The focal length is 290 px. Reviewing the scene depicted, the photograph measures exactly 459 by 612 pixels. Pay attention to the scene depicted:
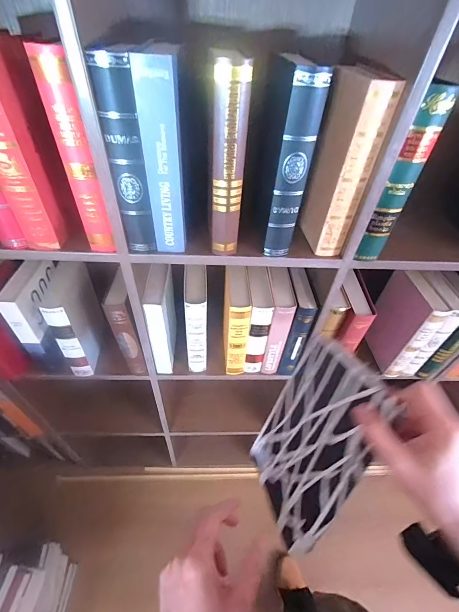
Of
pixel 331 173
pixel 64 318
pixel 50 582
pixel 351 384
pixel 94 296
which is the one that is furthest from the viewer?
pixel 50 582

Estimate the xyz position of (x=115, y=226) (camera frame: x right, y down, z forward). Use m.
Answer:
(-0.183, -0.128, 0.470)

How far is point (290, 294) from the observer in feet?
2.163

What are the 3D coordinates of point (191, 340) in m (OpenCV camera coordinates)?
(-0.093, 0.085, 0.713)

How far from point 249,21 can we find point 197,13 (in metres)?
0.093

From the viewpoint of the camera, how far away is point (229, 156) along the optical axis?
40.9 cm

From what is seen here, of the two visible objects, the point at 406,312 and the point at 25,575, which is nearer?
the point at 406,312

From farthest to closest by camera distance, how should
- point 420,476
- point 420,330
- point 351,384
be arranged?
point 420,330
point 351,384
point 420,476

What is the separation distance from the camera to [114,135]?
1.268 ft

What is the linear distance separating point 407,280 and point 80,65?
742 millimetres

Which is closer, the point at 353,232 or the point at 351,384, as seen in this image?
the point at 351,384

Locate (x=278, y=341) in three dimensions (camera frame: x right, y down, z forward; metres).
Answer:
(0.121, 0.087, 0.719)

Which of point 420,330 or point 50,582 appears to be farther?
point 50,582

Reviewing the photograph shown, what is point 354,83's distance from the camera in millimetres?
388

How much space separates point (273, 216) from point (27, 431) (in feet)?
3.522

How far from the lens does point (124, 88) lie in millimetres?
357

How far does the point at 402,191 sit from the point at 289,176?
174 mm

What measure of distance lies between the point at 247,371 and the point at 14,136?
2.192ft

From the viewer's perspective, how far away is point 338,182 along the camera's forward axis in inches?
17.56

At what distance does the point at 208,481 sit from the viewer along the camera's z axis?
1.197 m

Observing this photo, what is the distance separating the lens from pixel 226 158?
1.348 ft

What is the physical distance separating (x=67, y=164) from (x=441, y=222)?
80.0 centimetres

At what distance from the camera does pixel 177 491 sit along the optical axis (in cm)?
121.1
